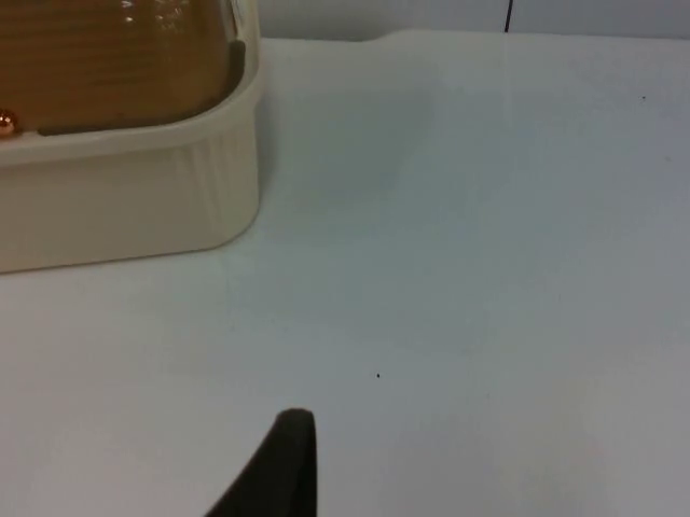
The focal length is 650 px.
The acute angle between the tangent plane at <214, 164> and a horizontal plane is 81 degrees.
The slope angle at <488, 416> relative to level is 0 degrees.
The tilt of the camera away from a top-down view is 43 degrees.
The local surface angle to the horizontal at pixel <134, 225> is 83 degrees.
